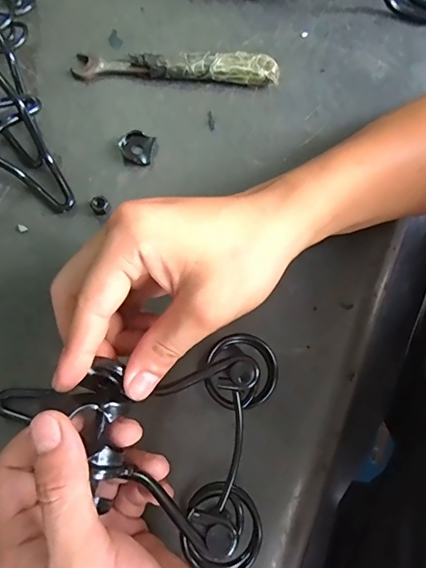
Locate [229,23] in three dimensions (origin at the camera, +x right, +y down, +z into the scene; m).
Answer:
(0.015, -0.228, 0.377)

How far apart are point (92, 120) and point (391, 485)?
0.44m

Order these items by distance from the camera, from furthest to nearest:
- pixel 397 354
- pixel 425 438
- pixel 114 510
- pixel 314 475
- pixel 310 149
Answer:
pixel 425 438
pixel 397 354
pixel 310 149
pixel 314 475
pixel 114 510

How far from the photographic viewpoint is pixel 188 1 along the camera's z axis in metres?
0.38

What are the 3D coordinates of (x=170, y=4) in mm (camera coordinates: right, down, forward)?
(-38, -248, 382)

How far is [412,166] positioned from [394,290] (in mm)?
162

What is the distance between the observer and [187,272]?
20.5 centimetres

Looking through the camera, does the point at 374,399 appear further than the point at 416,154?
Yes

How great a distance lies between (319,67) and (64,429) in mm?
339

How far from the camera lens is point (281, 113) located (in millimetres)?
349

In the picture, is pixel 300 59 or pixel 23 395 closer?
pixel 23 395

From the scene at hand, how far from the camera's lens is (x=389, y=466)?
436 millimetres

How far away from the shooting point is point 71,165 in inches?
13.44

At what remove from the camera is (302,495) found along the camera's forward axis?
0.901 ft

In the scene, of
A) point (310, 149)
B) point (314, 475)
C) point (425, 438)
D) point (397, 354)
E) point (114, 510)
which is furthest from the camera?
point (425, 438)

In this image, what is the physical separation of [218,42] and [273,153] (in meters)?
0.12

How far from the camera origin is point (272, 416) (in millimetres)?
287

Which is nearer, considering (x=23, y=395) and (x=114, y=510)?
(x=114, y=510)

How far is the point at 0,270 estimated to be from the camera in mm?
317

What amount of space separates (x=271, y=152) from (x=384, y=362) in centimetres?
20.4

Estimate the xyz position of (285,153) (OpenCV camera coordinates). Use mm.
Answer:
(58, -104, 342)

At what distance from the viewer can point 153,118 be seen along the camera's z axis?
1.147 feet

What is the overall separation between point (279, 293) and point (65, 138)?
0.21 meters
